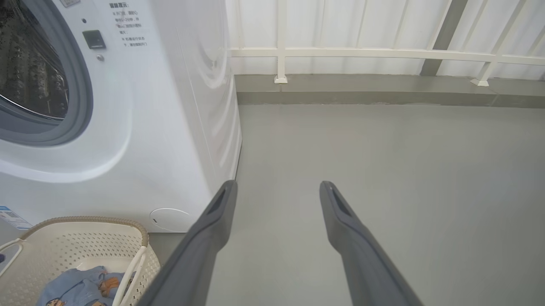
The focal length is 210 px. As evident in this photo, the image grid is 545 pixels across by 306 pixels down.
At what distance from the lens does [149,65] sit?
0.814ft

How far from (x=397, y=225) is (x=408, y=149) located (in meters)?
0.331

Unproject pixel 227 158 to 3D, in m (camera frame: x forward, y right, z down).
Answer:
(0.544, -0.111, 0.013)

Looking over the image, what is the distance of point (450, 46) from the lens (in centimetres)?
102.1

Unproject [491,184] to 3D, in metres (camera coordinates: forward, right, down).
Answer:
(0.608, 0.668, 0.092)

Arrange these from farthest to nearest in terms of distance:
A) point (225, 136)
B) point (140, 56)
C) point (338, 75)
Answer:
point (338, 75) → point (225, 136) → point (140, 56)

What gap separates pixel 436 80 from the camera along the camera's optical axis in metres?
1.041

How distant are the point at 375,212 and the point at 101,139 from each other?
619mm

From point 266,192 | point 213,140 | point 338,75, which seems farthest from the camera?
point 338,75

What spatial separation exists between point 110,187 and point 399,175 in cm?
74.4

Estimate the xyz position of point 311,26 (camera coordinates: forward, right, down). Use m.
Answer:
(0.969, 0.193, -0.593)

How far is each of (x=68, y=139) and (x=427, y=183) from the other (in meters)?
0.859

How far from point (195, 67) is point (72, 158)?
28.4cm

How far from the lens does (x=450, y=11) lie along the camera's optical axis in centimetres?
91.7

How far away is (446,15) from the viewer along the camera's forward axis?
3.048ft

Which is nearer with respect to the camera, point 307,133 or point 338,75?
point 307,133

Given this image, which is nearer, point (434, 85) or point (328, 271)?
point (328, 271)

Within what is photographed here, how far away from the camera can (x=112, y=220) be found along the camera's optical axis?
0.411 meters

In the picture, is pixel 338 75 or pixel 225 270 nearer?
pixel 225 270

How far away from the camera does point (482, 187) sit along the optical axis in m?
0.599

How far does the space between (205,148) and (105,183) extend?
0.202 metres

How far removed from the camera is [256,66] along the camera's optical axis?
1095 millimetres

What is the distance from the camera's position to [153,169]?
1.187 ft
